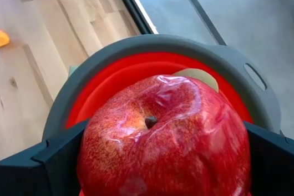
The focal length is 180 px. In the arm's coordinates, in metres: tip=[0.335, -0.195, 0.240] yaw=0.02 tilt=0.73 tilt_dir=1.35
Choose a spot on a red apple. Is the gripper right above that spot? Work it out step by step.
Red apple: pixel (165, 141)
Spot straight below the gripper: (164, 125)
Error right in the image: about -0.013 m
Error up in the image: about -0.014 m
Image right, in the arm's axes = (cos(yaw), sin(yaw)) = (cos(0.02), sin(0.02)) = (1.000, 0.020)
Image up, in the arm's axes = (-sin(yaw), cos(yaw)) = (-0.020, 1.000)
Move = error right * image right + error up * image up = -0.013 * (1.000, 0.020) + (-0.014) * (-0.020, 1.000) = (-0.013, -0.014) m
Target = tip + move = (0.335, -0.195) + (-0.013, -0.014) = (0.322, -0.209) m
Length of the move = sqrt((-0.013)^2 + (-0.014)^2) = 0.019 m
Lined up (within 0.02 m)? 0.019 < 0.02, so yes
